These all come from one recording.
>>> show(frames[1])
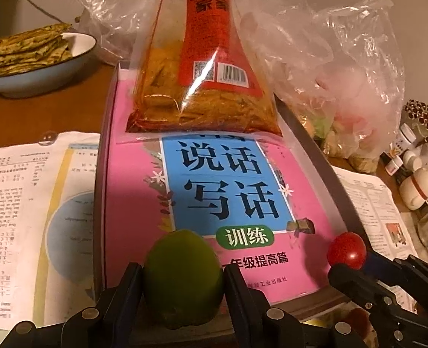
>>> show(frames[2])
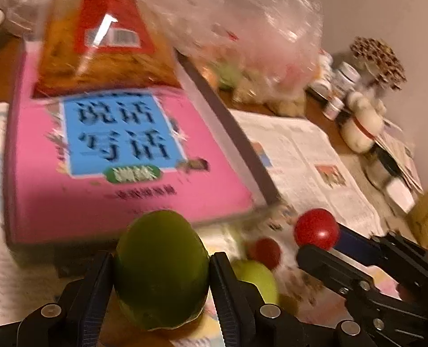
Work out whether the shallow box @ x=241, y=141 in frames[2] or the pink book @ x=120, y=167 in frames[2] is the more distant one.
shallow box

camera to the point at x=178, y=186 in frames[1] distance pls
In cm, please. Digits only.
18.6

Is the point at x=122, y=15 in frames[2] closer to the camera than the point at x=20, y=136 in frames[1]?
no

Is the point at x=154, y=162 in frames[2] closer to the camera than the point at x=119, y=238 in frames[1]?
no

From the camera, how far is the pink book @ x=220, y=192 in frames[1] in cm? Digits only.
19.6

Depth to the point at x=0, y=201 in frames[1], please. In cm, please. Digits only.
12.7

